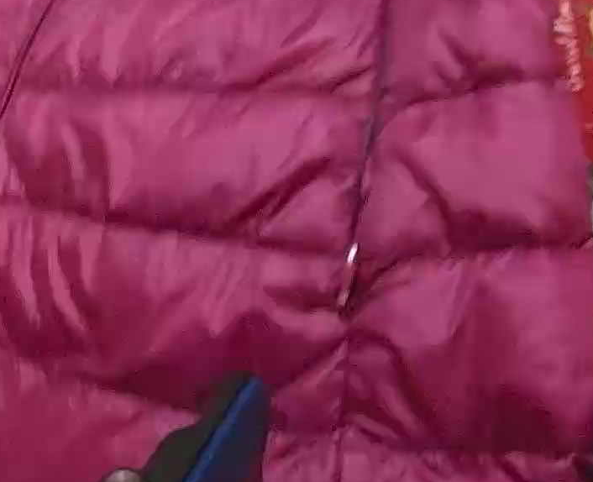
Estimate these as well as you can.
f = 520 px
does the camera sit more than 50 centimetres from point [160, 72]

nope

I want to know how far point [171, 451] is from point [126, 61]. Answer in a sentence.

I get 18.5 centimetres.

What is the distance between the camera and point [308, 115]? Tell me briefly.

About 18.3 centimetres.

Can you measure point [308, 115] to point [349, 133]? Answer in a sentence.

My estimate is 1.8 centimetres.

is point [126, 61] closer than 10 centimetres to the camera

nope

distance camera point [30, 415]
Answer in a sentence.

It's 17.5 centimetres away.

